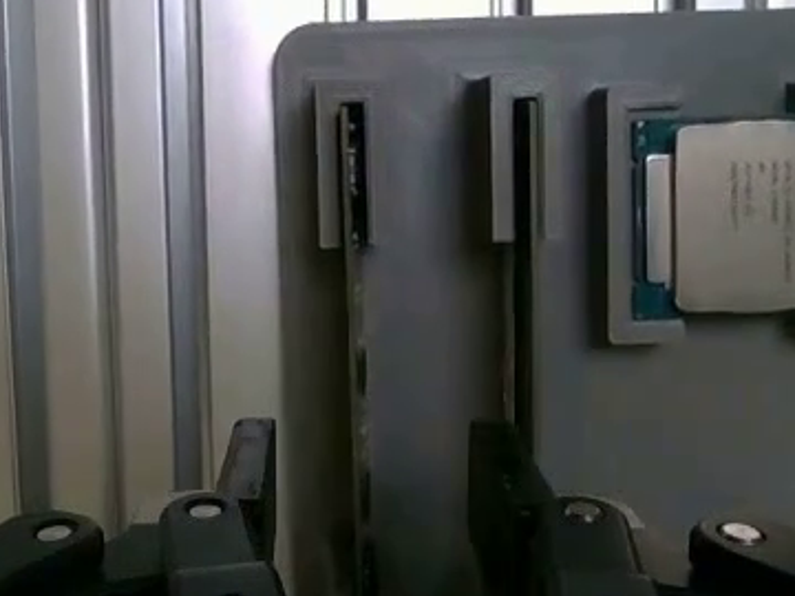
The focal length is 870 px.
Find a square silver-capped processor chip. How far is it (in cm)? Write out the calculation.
Pixel: (758, 186)
Opposite edges: (758, 122), (758, 312)
Apparent span = 312 - 122 = 190 px
Actual span ≈ 4.2 cm
Distance = focal length * actual span / apparent span = 870 * 4.2 / 190 = 19.2 cm
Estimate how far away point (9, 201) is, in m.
0.211
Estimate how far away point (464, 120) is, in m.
0.204
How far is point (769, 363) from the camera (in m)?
0.208
